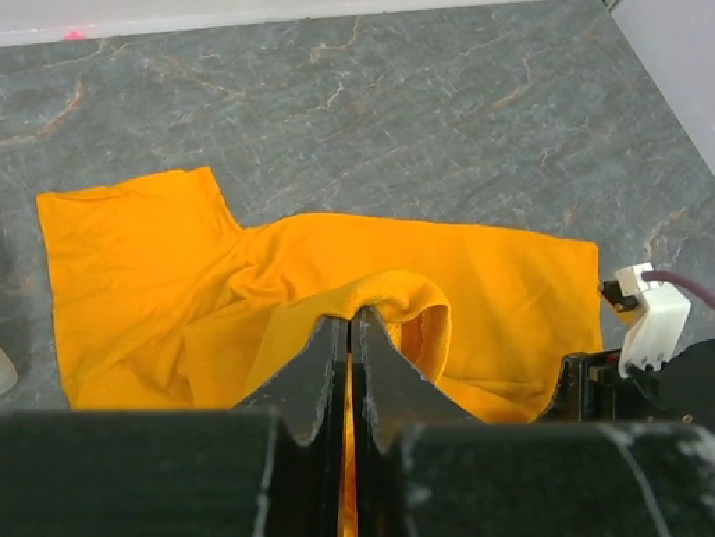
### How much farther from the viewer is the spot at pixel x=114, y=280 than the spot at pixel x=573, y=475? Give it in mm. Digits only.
452

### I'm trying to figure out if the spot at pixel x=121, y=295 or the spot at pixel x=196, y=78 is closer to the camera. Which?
spot at pixel x=121, y=295

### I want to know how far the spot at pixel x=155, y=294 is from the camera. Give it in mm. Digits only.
489

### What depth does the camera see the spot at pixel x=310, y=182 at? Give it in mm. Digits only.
577

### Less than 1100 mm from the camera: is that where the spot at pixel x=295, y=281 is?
Yes.

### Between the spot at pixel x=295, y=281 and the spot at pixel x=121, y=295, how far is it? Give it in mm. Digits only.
156

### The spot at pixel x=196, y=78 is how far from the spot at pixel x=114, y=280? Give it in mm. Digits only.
246

